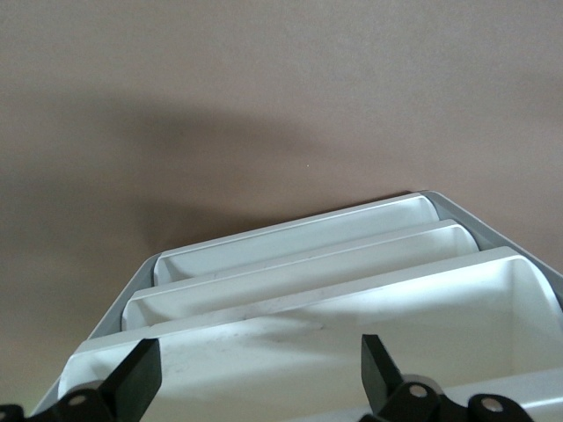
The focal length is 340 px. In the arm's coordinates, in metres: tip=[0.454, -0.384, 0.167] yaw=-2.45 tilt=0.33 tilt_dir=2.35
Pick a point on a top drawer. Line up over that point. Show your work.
Top drawer: at (351, 324)
Going straight down, the gripper lands at: (263, 318)
Gap right in the picture ≈ 0.047 m
Gap up in the picture ≈ -0.005 m
Picture right, in the arm's axes = (cos(yaw), sin(yaw)) = (cos(-2.45), sin(-2.45)) = (-0.770, -0.638)
Picture up, in the arm's axes = (-sin(yaw), cos(yaw)) = (0.638, -0.770)
Move = gap right × picture right + gap up × picture up = 0.047 × (-0.770, -0.638) + (-0.005) × (0.638, -0.770) = (-0.039, -0.026) m
Target = tip + move = (0.454, -0.384) + (-0.039, -0.026) = (0.415, -0.410) m
Length of the move = √((-0.039)² + (-0.026)²) = 0.047 m
Lined up to begin with (within 0.02 m)? 0.047 ≥ 0.02, so no
